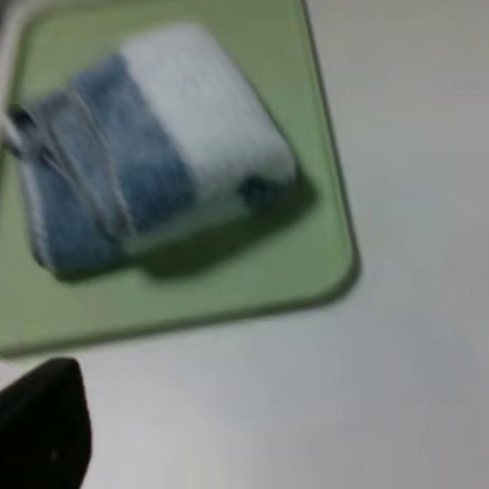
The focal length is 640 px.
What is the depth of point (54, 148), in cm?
42.9
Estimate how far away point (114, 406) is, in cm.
38.2
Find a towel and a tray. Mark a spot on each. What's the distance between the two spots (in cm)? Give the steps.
Towel: at (154, 142), depth: about 40.0 cm
Tray: at (246, 280), depth: about 42.5 cm
Gap in the image plane: about 10.3 cm
Depth gap = 42.5 - 40.0 = 2.5 cm
Straight-line distance = sqrt(gap in the image plane^2 + depth gap^2) = sqrt(10.3^2 + 2.5^2) = 10.6 cm
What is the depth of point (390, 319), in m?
0.403
